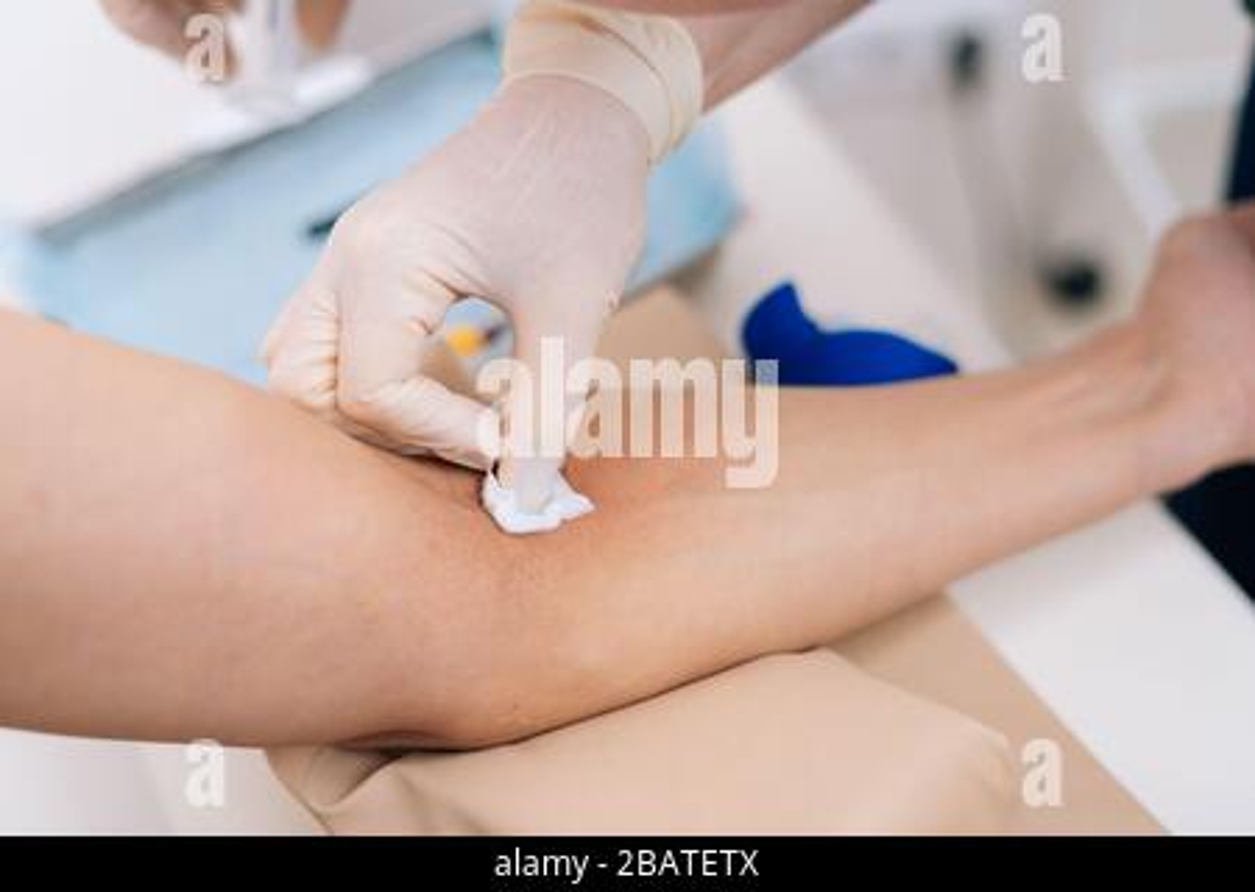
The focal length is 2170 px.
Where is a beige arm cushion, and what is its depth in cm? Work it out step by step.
Pixel: (690, 765)
Edge pixels: (288, 787), (1008, 754)
Apparent size = sqrt((1008 - 288)**2 + (787 - 754)**2) = 721 px
Actual size ~ 23.1 cm
Distance = focal length * actual size / apparent size = 2170 * 23.1 / 721 = 69.5 cm
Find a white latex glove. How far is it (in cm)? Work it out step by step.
Pixel: (458, 243)
Edge pixels: (330, 416), (626, 110)
Apparent size = sqrt((626 - 330)**2 + (416 - 110)**2) = 426 px
Actual size ~ 13.5 cm
Distance = focal length * actual size / apparent size = 2170 * 13.5 / 426 = 68.8 cm
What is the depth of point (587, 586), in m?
0.732
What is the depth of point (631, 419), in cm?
78.8
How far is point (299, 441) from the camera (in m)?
0.683
